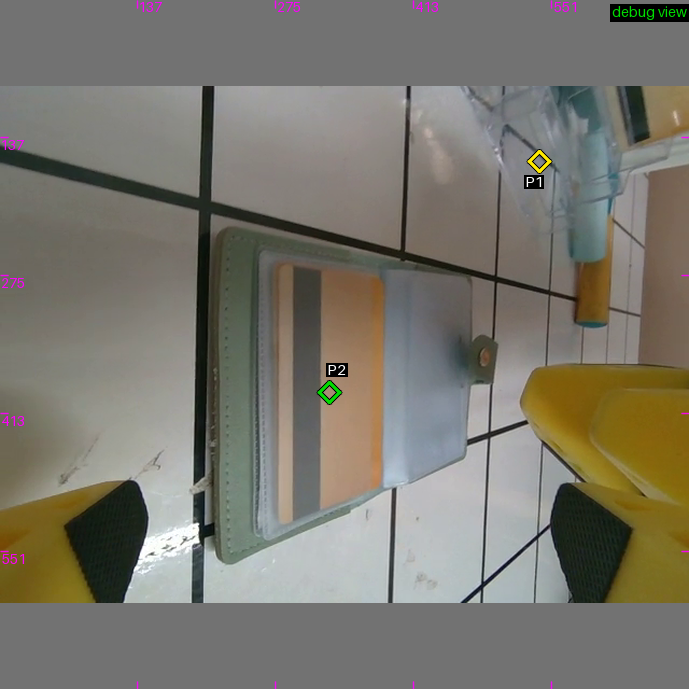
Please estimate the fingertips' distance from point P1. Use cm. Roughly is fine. 31 cm
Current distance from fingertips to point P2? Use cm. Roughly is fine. 7 cm
